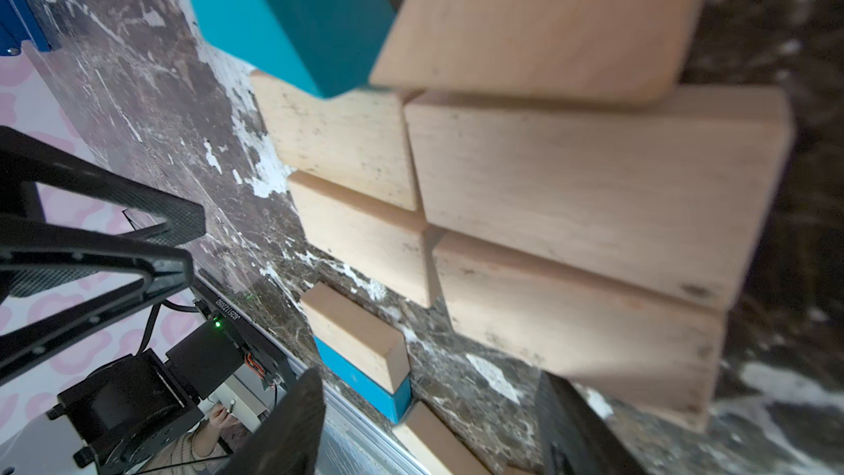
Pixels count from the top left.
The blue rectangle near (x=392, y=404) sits 175 mm from the camera.
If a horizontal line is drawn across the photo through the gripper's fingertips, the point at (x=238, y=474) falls below it.
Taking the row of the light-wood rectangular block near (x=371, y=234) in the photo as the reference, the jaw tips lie below it.
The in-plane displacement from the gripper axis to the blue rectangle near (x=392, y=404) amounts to 19 mm left and 80 mm down.
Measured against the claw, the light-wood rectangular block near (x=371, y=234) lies left.
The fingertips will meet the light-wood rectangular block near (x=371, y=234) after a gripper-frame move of 18 mm left, 29 mm up and 27 mm forward.
